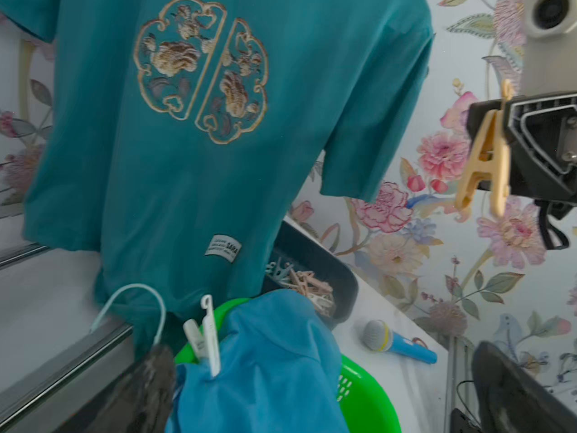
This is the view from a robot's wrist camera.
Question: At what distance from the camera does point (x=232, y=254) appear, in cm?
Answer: About 44.3 centimeters.

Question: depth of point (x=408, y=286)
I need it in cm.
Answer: About 77.5 centimeters.

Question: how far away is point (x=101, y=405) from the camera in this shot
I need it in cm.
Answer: About 8.0 centimeters.

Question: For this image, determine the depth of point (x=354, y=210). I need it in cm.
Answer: About 79.9 centimeters.

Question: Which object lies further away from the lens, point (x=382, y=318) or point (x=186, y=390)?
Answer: Point (x=382, y=318).

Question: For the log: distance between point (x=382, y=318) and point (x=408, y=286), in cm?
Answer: About 15.1 centimeters.

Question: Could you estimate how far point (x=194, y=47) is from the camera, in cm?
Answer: About 32.9 centimeters.

